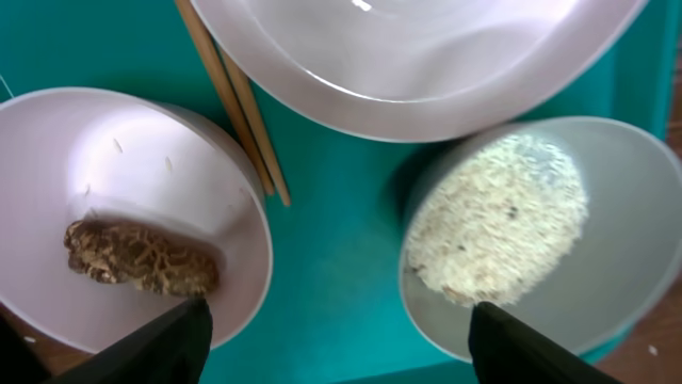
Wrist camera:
<question>Estimate how far the white plate at 399,69 sits to the left or right of the gripper tips. Answer in cm.</question>
<answer>2.6 to the right</answer>
<question>Estimate how far the teal tray at 330,334 sits to the left or right of the gripper tips. Answer in cm.</question>
<answer>0.6 to the left</answer>
<question>Estimate how far the bowl at 110,154 sits to the left or right of the gripper tips. Answer in cm.</question>
<answer>10.9 to the left</answer>
